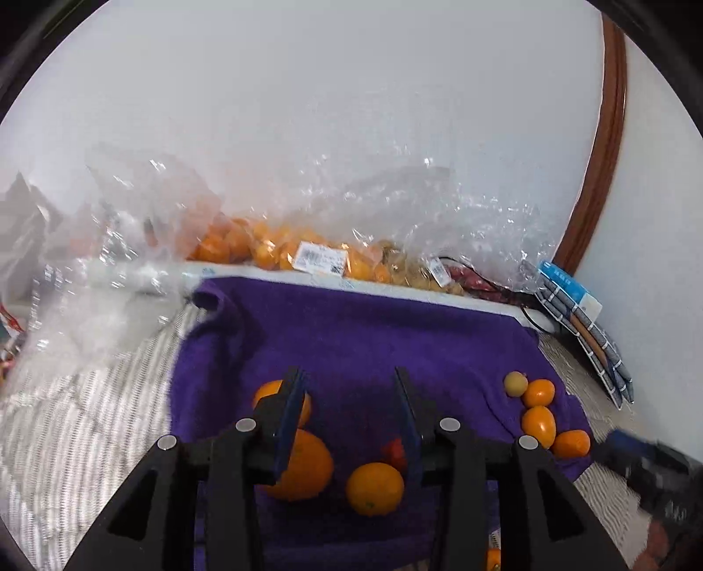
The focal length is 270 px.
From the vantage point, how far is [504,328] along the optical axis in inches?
11.20

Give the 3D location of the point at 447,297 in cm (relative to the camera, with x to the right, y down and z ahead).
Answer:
(11.7, -0.8, 29.8)

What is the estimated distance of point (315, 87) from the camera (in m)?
0.270

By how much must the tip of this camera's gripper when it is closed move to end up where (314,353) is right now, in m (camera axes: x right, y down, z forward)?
(-0.026, 0.005, 0.086)

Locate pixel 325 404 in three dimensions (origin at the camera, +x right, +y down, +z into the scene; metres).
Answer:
(-0.015, 0.070, 0.179)

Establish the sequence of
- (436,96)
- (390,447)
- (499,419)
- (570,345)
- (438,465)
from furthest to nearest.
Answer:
(570,345) → (436,96) → (499,419) → (390,447) → (438,465)

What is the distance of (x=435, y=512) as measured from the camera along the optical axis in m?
0.126

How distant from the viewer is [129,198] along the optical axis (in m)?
0.156

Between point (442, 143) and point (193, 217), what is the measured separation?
36.6 cm

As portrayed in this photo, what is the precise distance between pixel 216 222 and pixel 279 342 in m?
0.185

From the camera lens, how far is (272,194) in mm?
330

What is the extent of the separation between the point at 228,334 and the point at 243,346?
0.74 inches

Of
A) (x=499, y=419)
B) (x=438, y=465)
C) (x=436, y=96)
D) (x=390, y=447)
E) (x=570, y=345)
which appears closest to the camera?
(x=438, y=465)

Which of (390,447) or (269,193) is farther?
(269,193)

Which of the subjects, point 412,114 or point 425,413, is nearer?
point 425,413

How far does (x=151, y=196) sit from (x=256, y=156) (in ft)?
0.577

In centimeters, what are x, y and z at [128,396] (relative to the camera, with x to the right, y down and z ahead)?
(-15.5, 6.5, 13.7)

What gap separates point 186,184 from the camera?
20.8 centimetres

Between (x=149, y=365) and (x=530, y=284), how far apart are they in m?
0.469

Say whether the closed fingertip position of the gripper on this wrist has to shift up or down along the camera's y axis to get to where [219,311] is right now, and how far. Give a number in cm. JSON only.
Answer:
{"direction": "up", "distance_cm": 3.0}

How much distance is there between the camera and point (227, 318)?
0.169m

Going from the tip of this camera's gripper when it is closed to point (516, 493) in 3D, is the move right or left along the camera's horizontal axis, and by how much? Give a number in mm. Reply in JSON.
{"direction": "right", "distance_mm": 47}

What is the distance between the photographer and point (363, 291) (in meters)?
0.254

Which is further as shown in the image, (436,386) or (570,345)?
(570,345)

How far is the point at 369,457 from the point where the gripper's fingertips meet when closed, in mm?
69

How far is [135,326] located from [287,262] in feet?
0.587

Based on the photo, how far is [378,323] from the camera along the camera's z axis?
0.839ft
